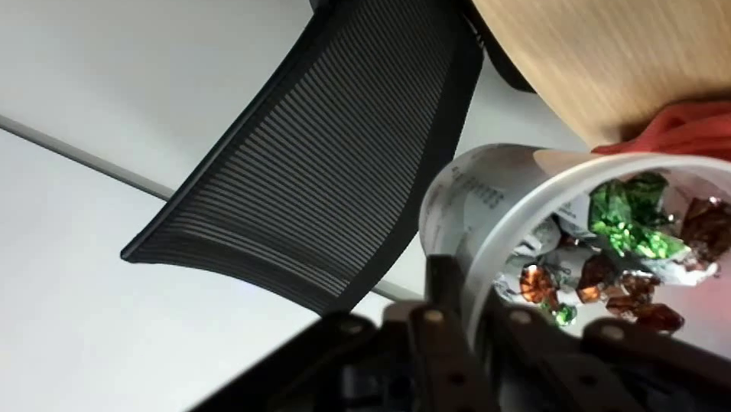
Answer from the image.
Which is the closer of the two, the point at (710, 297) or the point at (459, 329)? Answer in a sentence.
Comparing the point at (710, 297) and the point at (459, 329), the smaller distance from the camera belongs to the point at (459, 329).
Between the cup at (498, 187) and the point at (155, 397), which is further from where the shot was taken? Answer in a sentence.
Comparing the cup at (498, 187) and the point at (155, 397), the more distant object is the point at (155, 397).
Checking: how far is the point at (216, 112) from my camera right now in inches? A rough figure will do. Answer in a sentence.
The distance from the camera to the point at (216, 112) is 42 inches.
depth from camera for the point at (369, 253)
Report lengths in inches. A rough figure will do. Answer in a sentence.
The range from the camera to the point at (369, 253) is 33 inches.
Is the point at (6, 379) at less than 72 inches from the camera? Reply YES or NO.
YES
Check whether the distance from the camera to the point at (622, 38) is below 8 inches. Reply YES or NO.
NO
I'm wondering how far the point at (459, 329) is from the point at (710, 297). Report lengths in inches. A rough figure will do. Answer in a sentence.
The 3D distance between the point at (710, 297) and the point at (459, 329) comes to 5 inches.
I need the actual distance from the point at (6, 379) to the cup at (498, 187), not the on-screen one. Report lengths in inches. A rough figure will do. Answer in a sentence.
The real-world distance between the point at (6, 379) and the cup at (498, 187) is approximately 45 inches.
